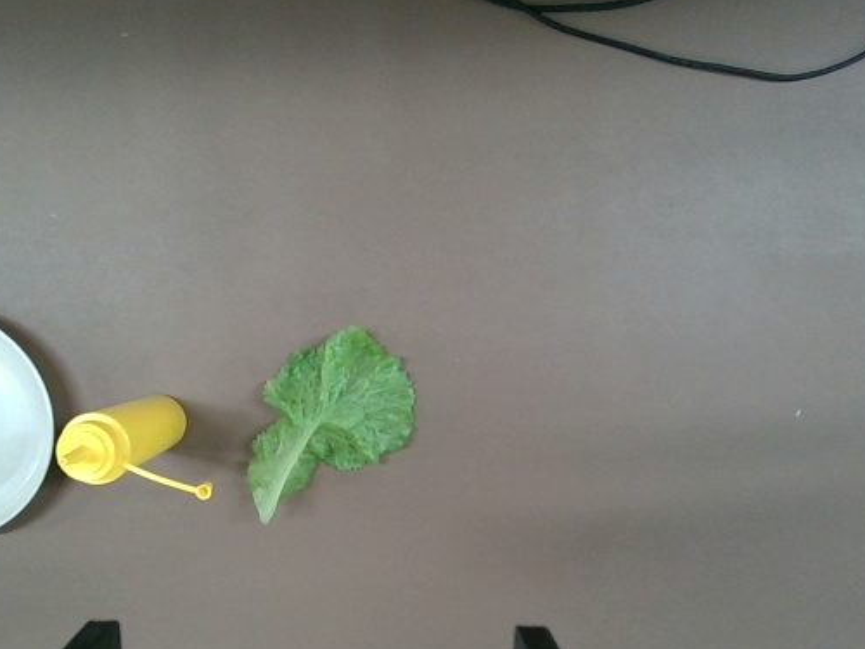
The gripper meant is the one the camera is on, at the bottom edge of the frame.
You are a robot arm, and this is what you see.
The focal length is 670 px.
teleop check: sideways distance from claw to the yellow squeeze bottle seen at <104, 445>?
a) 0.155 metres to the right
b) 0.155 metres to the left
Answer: b
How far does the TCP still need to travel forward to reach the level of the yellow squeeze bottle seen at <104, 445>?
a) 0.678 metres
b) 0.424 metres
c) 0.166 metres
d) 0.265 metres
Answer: d
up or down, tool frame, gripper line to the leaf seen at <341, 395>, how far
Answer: 0.016 metres up
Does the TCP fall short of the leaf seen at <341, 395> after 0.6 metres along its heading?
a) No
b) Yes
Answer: a
